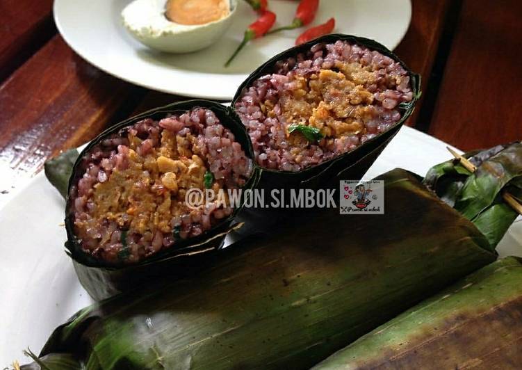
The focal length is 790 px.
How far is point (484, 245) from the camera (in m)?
0.25
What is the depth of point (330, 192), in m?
0.26
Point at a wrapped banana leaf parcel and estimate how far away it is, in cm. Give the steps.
Pixel: (151, 194)
Opposite edges: (74, 261), (237, 119)
Apparent size = sqrt((237 - 74)^2 + (261 - 119)^2) = 216 px
Real size: about 6.1 cm
Depth = focal length * real size / apparent size = 790 * 6.1 / 216 = 22.3 cm
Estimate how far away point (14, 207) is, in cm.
26.7
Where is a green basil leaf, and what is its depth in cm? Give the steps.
Pixel: (307, 132)
Opposite edges: (288, 126), (323, 137)
Apparent size = sqrt((323 - 288)^2 + (137 - 126)^2) = 37 px
Real size: about 1.1 cm
Depth = focal length * real size / apparent size = 790 * 1.1 / 37 = 23.5 cm
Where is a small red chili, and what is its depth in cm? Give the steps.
Pixel: (255, 31)
Opposite edges: (224, 65), (273, 12)
Apparent size = sqrt((273 - 224)^2 + (65 - 12)^2) = 72 px
Real size: about 3.4 cm
Depth = focal length * real size / apparent size = 790 * 3.4 / 72 = 37.3 cm
